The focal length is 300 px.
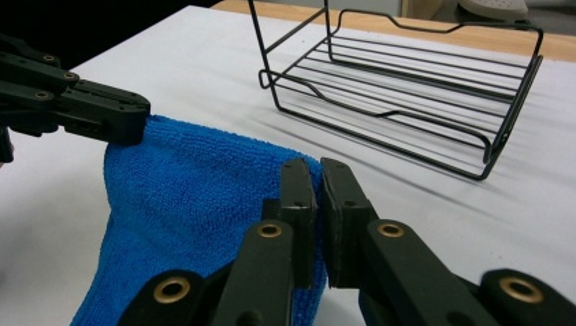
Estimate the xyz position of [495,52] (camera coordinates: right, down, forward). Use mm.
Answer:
(224, -119, 319)

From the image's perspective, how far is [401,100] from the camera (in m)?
0.294

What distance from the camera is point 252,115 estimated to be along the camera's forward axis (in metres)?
0.319

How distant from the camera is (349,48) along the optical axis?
378mm

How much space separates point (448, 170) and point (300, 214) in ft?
0.640

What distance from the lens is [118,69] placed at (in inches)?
18.34

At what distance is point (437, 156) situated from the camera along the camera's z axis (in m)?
0.239

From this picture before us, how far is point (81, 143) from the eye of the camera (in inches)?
13.50

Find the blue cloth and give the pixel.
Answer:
[196,210]

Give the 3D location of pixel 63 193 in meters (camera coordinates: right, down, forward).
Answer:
(-0.220, 0.030, 0.288)

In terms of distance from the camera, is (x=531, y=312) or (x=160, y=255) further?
(x=160, y=255)

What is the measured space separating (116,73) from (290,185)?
1.576 feet

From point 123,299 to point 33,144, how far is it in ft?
1.002

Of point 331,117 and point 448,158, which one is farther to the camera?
point 331,117

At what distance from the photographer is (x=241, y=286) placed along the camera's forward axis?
5.0cm

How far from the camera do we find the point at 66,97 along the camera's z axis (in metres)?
0.151

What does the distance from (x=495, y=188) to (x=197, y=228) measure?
0.669ft

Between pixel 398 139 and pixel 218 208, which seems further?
pixel 398 139
